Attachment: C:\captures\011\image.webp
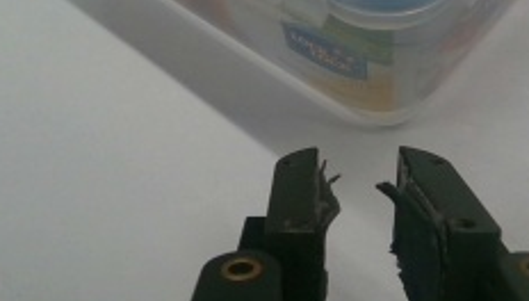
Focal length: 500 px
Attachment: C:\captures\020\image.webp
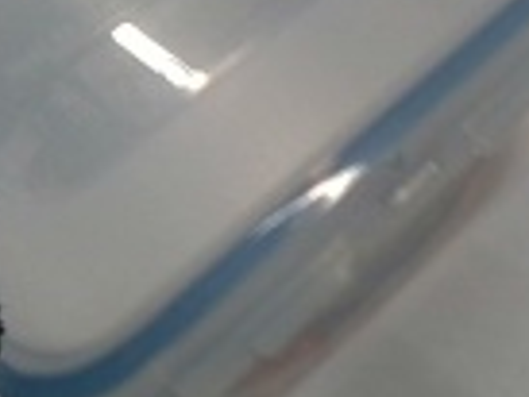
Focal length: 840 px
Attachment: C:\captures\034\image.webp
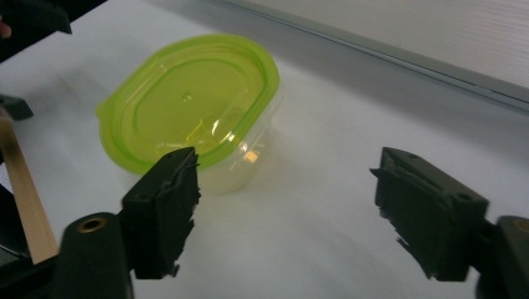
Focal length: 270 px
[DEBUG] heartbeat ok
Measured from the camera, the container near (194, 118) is 152 millimeters away.
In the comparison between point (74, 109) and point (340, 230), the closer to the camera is point (340, 230).
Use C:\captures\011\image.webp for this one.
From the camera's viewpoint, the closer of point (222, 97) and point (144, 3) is point (222, 97).
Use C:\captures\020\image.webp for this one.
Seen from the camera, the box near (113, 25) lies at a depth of 130 millimeters.
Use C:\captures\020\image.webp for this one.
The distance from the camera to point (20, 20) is 132 millimeters.
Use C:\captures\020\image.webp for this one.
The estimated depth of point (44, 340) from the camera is 109 millimeters.
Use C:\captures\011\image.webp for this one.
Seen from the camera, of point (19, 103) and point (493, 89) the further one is point (19, 103).
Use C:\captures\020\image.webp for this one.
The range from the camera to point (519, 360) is 162 millimeters.
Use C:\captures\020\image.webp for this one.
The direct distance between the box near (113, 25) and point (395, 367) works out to 86 millimeters.
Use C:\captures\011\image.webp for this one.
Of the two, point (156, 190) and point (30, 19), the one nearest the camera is point (156, 190).
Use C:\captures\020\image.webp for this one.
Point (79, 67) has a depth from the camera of 127 millimeters.
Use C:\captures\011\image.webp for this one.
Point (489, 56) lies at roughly 174 millimeters from the camera.
